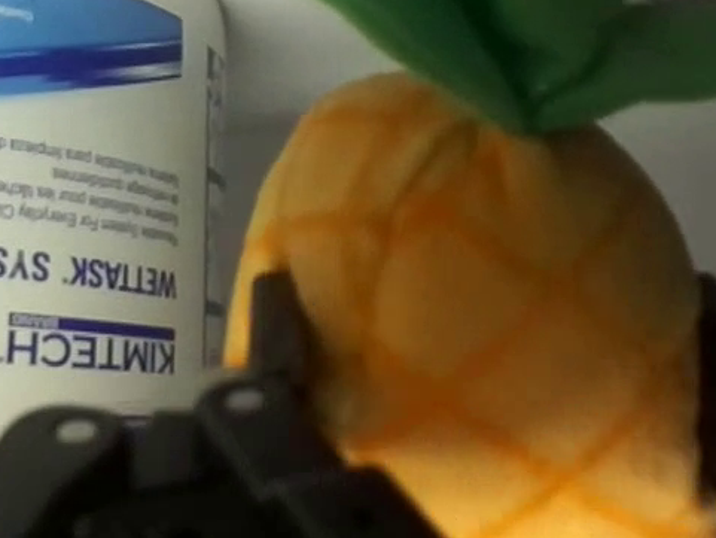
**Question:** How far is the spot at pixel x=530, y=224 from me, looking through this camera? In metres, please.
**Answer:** 0.152 m

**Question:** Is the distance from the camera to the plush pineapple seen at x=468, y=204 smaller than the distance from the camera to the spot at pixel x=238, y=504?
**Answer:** No

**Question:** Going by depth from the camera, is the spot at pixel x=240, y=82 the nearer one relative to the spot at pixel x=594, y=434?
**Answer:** No

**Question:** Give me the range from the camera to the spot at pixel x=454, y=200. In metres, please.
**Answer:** 0.154 m

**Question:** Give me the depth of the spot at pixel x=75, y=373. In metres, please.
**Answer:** 0.241 m

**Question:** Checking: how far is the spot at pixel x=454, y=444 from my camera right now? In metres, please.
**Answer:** 0.147 m

